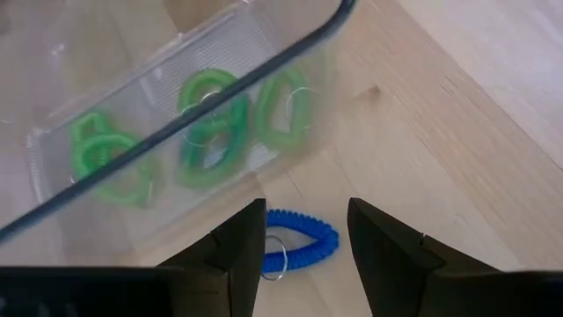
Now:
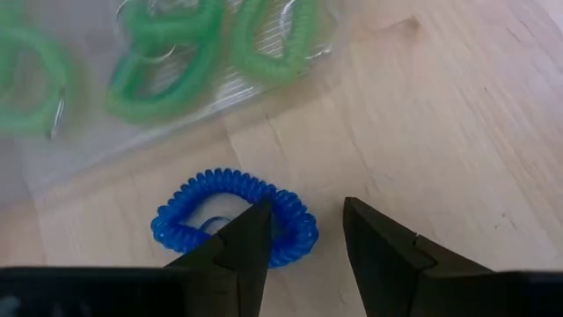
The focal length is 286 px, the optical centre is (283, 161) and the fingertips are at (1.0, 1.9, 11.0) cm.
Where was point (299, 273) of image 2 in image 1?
[326, 274]
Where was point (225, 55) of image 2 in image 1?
[251, 135]
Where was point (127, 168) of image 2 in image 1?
[195, 219]
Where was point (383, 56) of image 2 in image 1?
[358, 117]
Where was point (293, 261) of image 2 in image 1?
[317, 265]
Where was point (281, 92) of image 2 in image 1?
[291, 153]
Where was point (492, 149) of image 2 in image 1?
[442, 170]
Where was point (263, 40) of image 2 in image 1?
[275, 121]
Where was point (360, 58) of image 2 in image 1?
[343, 121]
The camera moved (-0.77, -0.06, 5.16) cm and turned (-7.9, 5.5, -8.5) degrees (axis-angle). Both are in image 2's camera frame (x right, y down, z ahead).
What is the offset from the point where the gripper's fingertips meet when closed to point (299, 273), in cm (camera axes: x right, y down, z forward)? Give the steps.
Same point in image 1: (326, 274)
Lens distortion: small
Without the rotation = (326, 274) rotated by (7.9, -5.5, 8.5) degrees = (284, 233)
Parallax in y = 233 - 273 = -40 px
Pixels from centre = 233 - 161 = 72 px
Depth = (focal length * move down - pixels from centre * move ahead) / parallax = (286 * (-0.06) - 72 * 5.16) / (-40) = (-17.16 - 371.52) / (-40) = -388.68 / (-40) = 9.7 cm
Right of the camera = (x - centre x) * depth / focal length = (299 - 283) * 9.7 / 286 = 0.5 cm
Down from the camera = (y - centre y) * depth / focal length = (273 - 161) * 9.7 / 286 = 3.8 cm
From the fingertips = (right, down, depth) - fingertips = (0.5, 3.8, 9.7) - (1.0, 1.9, 11.0) = (-0.5, 1.9, -1.3) cm
Between the fingers? maybe
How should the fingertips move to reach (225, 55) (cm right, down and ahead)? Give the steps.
Same point in image 1: (251, 135)
Lens distortion: small
Without the rotation = (251, 135) rotated by (7.9, -5.5, 8.5) degrees = (229, 87)
Parallax in y = 87 - 55 = 32 px
Pixels from centre = 87 - 161 = -74 px
Depth = (focal length * move down - pixels from centre * move ahead) / parallax = (286 * (-0.06) - (-74) * 5.16) / 32 = (-17.16 - (-381.84)) / 32 = 364.68 / 32 = 11.4 cm
Right of the camera = (x - centre x) * depth / focal length = (225 - 283) * 11.4 / 286 = -2.3 cm
Down from the camera = (y - centre y) * depth / focal length = (55 - 161) * 11.4 / 286 = -4.2 cm
From the fingertips = (right, down, depth) - fingertips = (-2.3, -4.2, 11.4) - (1.0, 1.9, 11.0) = (-3.3, -6.1, 0.4) cm
Between the fingers? no
